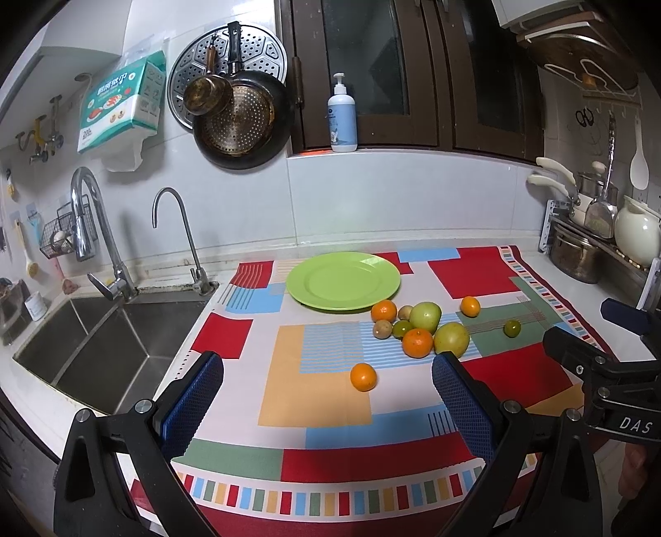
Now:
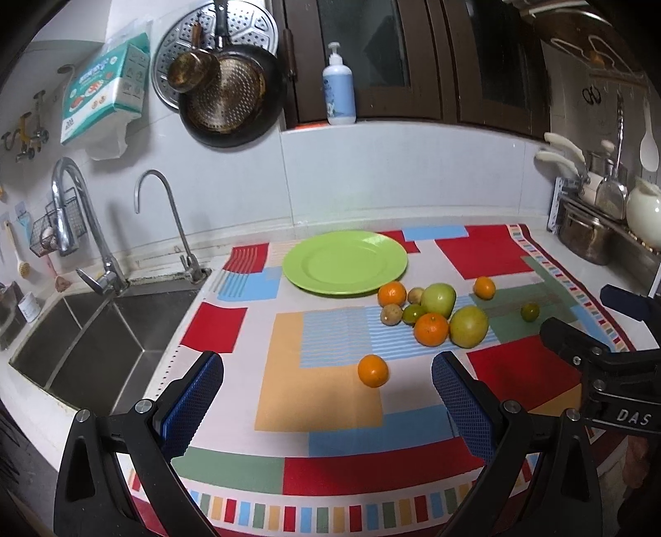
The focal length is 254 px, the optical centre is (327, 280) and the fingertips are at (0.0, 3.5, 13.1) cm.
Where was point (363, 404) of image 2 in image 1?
[354, 405]
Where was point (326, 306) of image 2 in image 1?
[324, 320]
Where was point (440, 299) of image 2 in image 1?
[426, 316]
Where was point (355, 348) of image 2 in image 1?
[349, 357]
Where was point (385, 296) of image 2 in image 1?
[377, 313]
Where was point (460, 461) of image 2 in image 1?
[438, 457]
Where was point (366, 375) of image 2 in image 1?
[357, 381]
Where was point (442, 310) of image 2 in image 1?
[428, 326]
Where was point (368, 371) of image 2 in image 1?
[359, 377]
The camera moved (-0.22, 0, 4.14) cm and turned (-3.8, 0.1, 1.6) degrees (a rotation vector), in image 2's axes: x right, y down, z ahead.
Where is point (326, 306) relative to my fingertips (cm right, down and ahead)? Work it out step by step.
In image 1: (324, 320)
Lens distortion: small
With the camera's turn undone = (324, 320) rotated by (3.8, -0.1, -1.6) degrees = (324, 303)
Shift in y = 303 - 306 = -3 px, too small to triangulate
Depth ≈ 36.6 cm
Right of the camera = (x - centre x) × depth / focal length = (326 - 327) × 36.6 / 254 = -0.1 cm
Down from the camera = (y - centre y) × depth / focal length = (306 - 280) × 36.6 / 254 = 3.7 cm
From the fingertips = (right, down, depth) - fingertips = (-0.1, 3.7, 36.6) - (0.0, 3.5, 13.1) = (-0.1, 0.2, 23.5) cm
Between the fingers? no
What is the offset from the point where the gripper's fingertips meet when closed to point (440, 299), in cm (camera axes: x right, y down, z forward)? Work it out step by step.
In image 1: (426, 316)
Lens distortion: too large to triangulate
Depth ≈ 29.2 cm
Right of the camera ≈ 13.9 cm
Down from the camera ≈ 2.4 cm
From the fingertips = (right, down, depth) - fingertips = (13.9, 2.4, 29.2) - (0.0, 3.5, 13.1) = (13.9, -1.1, 16.1) cm
Between the fingers? no
